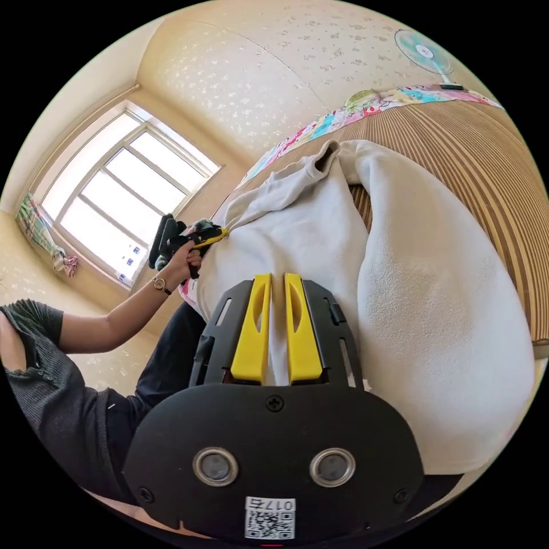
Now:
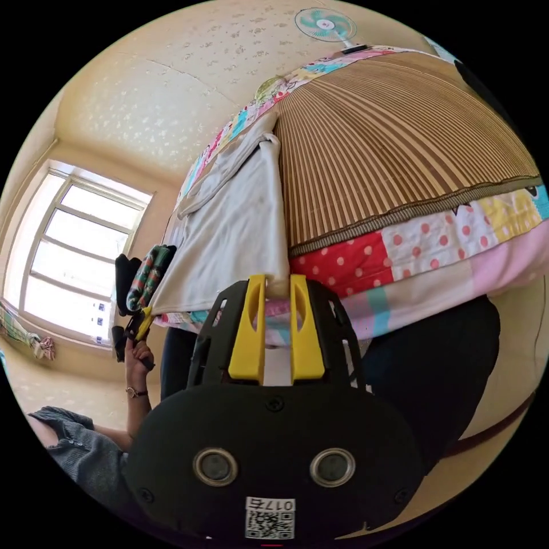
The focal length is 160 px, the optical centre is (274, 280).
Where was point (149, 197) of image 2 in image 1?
[217, 167]
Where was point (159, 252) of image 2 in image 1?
[205, 228]
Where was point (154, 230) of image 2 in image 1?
[211, 200]
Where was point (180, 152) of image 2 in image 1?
[259, 136]
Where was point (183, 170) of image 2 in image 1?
[257, 153]
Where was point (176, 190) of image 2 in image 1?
[245, 170]
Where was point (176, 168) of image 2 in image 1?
[250, 150]
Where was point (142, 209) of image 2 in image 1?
[207, 176]
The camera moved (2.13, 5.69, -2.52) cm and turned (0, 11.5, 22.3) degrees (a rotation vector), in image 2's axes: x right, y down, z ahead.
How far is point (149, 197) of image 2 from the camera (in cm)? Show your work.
Same point in image 1: (217, 167)
Lens distortion: too large to triangulate
Depth ≈ 154.9 cm
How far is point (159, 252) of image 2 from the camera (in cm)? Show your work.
Same point in image 1: (205, 228)
Lens distortion: too large to triangulate
Depth ≈ 62.9 cm
